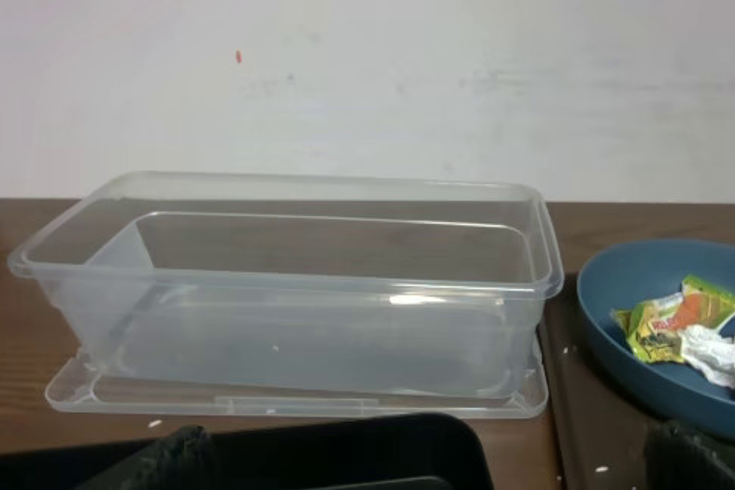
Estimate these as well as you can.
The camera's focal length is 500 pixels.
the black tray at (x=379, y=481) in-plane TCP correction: left 2.7 centimeters; down 15.3 centimeters
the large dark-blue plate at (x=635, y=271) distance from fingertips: 36.4 centimeters
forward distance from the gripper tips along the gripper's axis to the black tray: 12.5 centimeters
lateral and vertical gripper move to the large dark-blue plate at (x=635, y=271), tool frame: right 17.3 centimeters; down 10.7 centimeters
